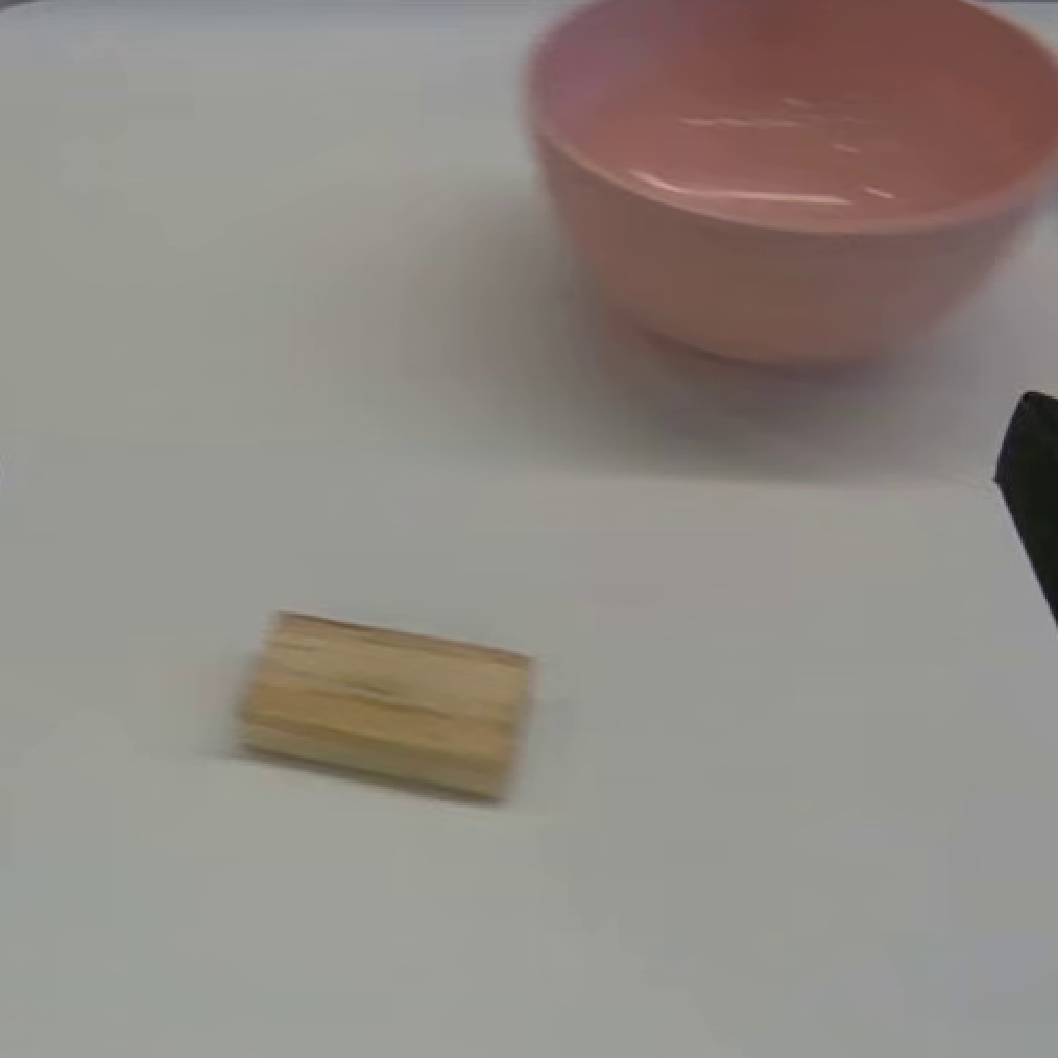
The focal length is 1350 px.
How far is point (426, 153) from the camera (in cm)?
49.2
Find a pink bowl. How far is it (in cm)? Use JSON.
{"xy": [806, 124], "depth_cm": 43.2}
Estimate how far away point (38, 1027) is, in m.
0.26
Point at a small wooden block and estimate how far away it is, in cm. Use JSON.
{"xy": [389, 704], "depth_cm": 29.6}
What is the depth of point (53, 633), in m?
0.34
